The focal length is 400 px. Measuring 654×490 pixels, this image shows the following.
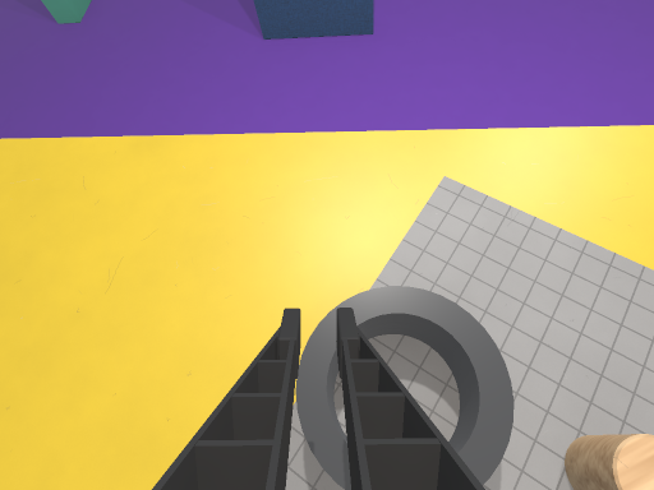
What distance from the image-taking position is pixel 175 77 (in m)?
1.527

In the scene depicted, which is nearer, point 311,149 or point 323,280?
point 323,280

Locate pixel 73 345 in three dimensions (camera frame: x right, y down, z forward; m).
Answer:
(-0.178, 0.070, 0.278)

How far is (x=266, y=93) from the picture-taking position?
56.70 inches

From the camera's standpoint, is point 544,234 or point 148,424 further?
point 544,234

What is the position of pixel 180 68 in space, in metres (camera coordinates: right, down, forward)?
(-0.572, -0.692, 1.547)

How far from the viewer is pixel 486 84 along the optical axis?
135.7 cm

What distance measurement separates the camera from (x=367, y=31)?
4.964 feet

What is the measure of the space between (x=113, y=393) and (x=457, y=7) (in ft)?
5.827

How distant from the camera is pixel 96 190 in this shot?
0.337 metres

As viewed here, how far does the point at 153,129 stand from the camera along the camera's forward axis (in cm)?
141.5

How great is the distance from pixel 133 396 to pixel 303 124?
47.80 inches

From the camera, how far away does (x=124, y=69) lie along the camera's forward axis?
1.576m

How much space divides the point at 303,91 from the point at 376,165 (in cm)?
121.7

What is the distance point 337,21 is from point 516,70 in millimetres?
670

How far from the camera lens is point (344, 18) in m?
1.472

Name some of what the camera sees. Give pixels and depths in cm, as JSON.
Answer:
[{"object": "cylinder", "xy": [611, 462], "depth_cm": 17.7}]
